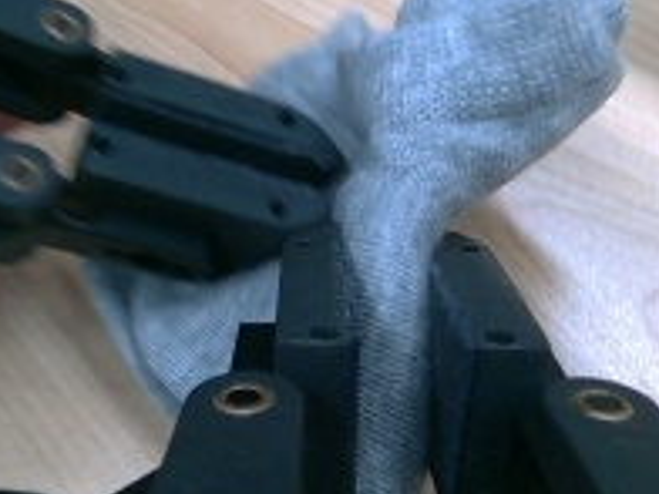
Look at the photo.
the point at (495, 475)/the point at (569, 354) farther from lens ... The point at (569, 354)
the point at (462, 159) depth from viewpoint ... 3in
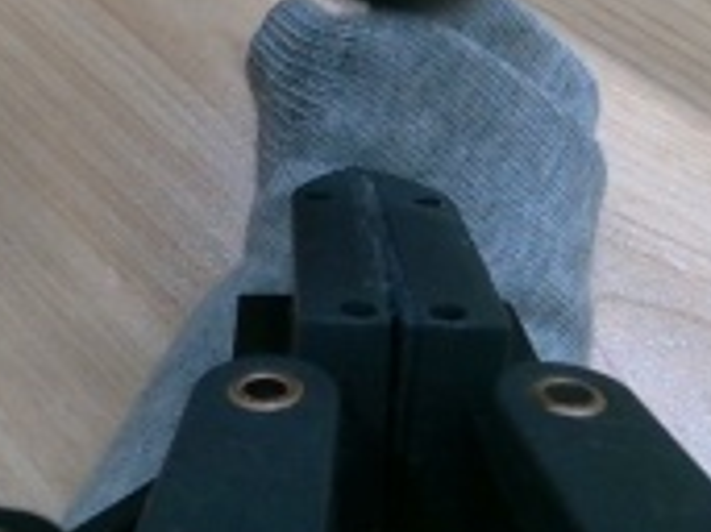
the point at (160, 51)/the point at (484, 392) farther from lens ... The point at (160, 51)
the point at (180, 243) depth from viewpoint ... 5in
